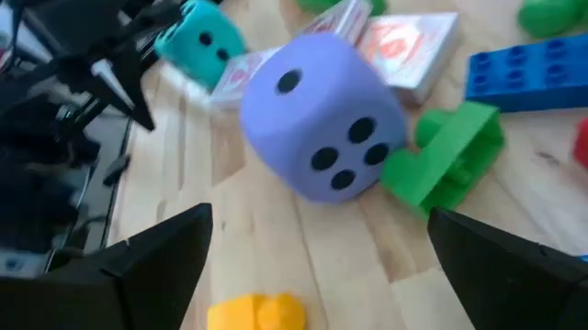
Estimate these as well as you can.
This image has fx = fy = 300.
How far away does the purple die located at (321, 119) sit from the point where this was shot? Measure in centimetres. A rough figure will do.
15 centimetres from the camera.
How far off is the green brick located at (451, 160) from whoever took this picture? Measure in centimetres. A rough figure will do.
It's about 15 centimetres away.
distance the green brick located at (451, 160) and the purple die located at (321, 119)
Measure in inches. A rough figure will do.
roughly 3 inches
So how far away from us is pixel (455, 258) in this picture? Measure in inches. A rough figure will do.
Approximately 4 inches.
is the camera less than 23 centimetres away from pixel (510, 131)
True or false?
True
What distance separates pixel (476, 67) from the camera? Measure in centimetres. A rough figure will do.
Roughly 18 centimetres from the viewpoint.
